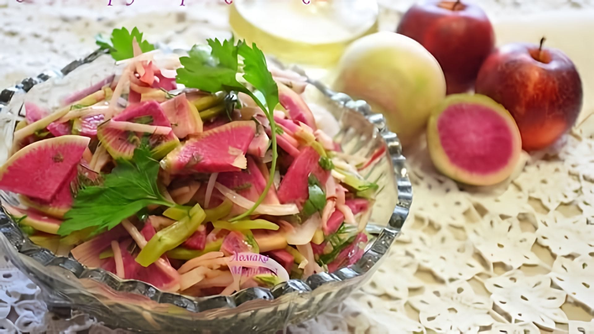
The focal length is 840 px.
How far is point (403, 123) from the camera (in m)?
0.55
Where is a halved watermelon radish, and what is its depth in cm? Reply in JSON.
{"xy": [473, 139], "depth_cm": 54.0}
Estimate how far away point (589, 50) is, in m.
0.63
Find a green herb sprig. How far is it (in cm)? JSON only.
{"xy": [225, 80], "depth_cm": 42.0}
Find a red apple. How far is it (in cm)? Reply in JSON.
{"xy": [533, 90], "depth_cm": 54.7}
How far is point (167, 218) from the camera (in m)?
0.40
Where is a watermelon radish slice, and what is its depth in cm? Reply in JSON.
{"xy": [213, 150], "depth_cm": 40.8}
